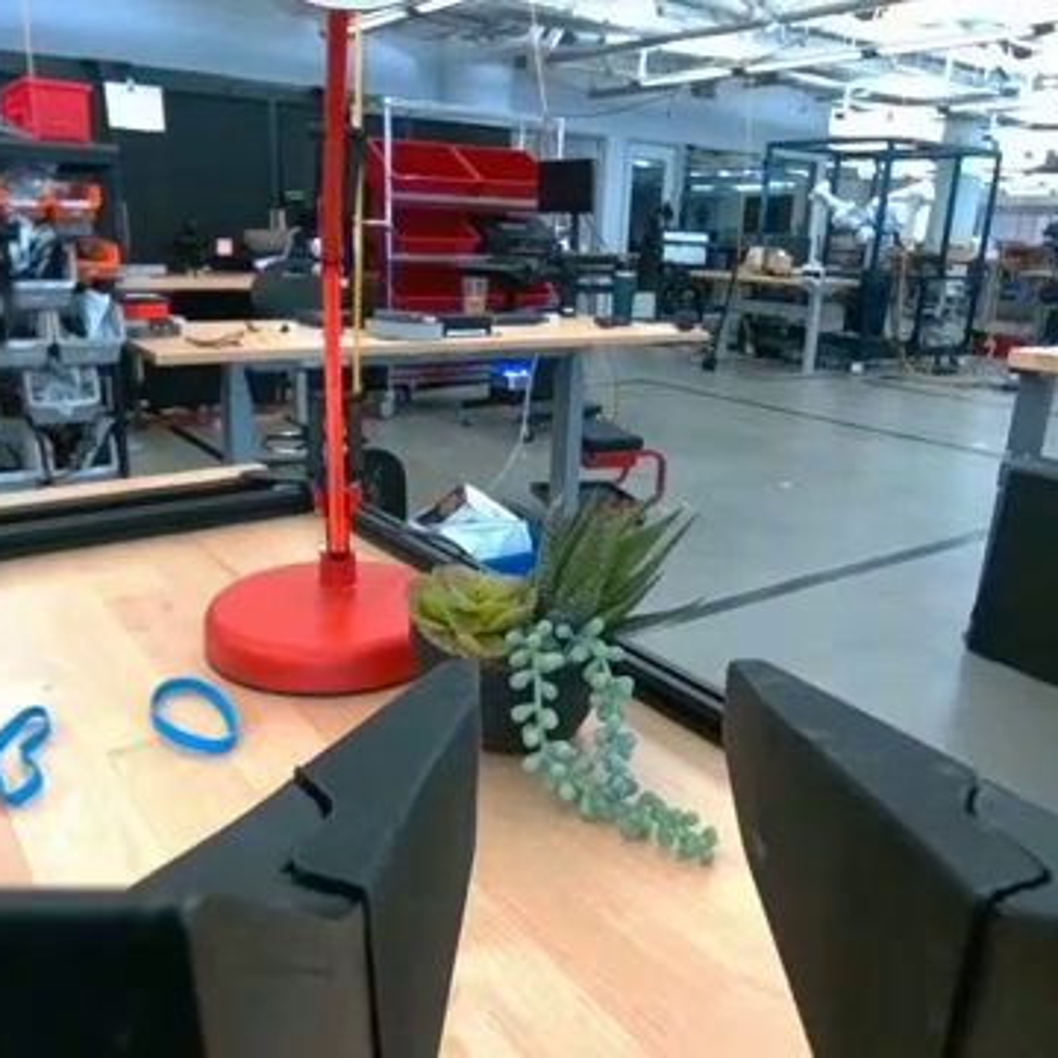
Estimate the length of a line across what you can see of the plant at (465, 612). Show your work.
Physical span ≈ 5.7 cm
Opposite edges: (409, 602), (525, 624)
Apparent span = √((525 − 409)² + (624 − 602)²) = 118 px
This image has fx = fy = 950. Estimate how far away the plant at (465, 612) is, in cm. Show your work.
Depth = focal length × physical span ÷ apparent span = 950 × 5.7 ÷ 118 = 45.9 cm
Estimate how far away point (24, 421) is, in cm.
218.5
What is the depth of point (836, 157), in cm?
517.3
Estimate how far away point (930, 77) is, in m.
5.10
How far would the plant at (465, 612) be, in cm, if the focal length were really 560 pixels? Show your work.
Depth = focal length × physical span ÷ apparent span = 560 × 5.7 ÷ 118 = 27.1 cm
